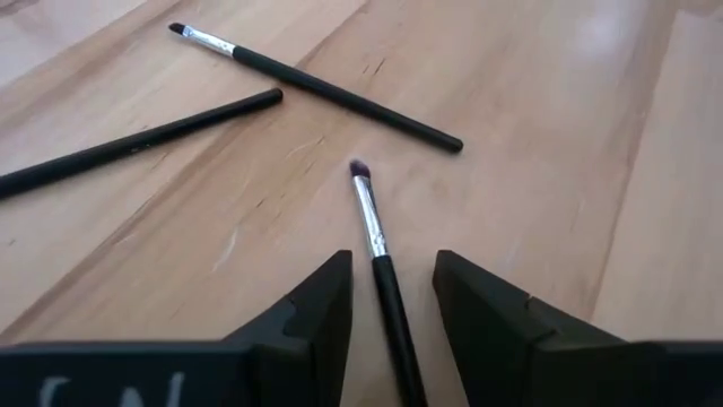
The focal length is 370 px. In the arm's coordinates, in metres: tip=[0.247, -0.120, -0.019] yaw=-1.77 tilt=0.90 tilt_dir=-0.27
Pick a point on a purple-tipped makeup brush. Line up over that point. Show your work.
Purple-tipped makeup brush: at (376, 244)
Where the gripper would land: (398, 270)
Gap right in the image ≈ -0.007 m
Gap up in the image ≈ 0.008 m
Image right, in the arm's axes = (cos(yaw), sin(yaw)) = (cos(-1.77), sin(-1.77)) = (-0.198, -0.980)
Image up, in the arm's axes = (-sin(yaw), cos(yaw)) = (0.980, -0.198)
Move = gap right × image right + gap up × image up = -0.007 × (-0.198, -0.980) + 0.008 × (0.980, -0.198) = (0.009, 0.005) m
Target = tip + move = (0.247, -0.120) + (0.009, 0.005) = (0.256, -0.115) m
Length of the move = √(0.009² + 0.005²) = 0.010 m
Lined up before the move (within 0.02 m)? 0.010 < 0.02, so yes
